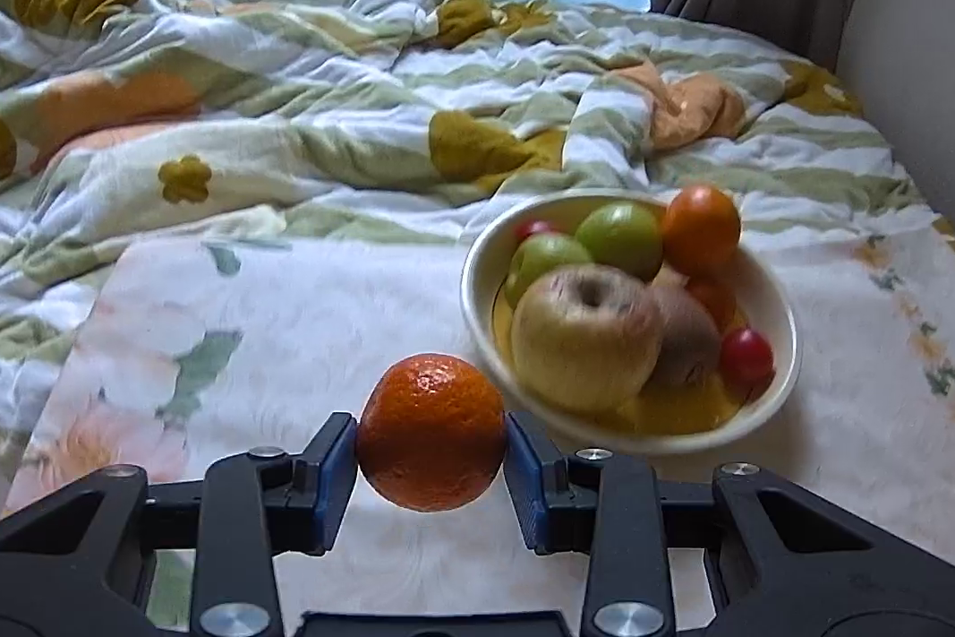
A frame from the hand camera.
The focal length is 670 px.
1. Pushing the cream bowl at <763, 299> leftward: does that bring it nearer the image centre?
yes
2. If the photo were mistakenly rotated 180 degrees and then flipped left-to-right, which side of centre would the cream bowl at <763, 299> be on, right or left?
right
